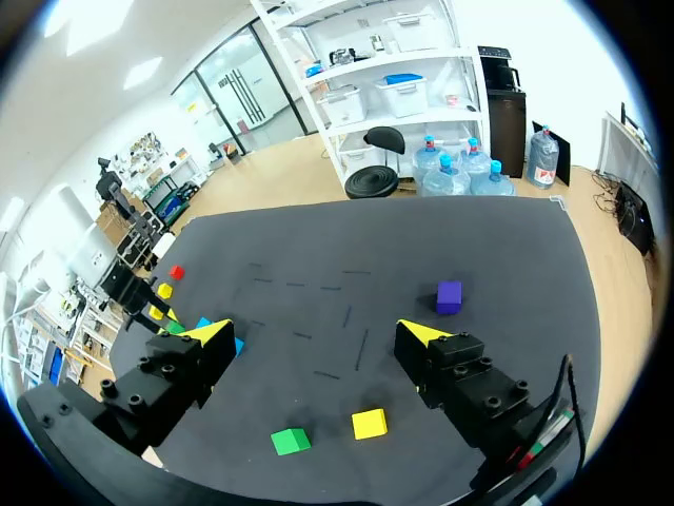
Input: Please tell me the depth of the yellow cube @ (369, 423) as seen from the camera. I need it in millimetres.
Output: about 170 mm
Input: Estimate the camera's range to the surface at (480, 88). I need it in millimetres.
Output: about 761 mm
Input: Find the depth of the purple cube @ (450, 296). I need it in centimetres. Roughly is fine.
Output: about 23 cm
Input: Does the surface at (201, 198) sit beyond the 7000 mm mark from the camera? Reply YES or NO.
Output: NO
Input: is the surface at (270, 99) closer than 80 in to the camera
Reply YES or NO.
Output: NO
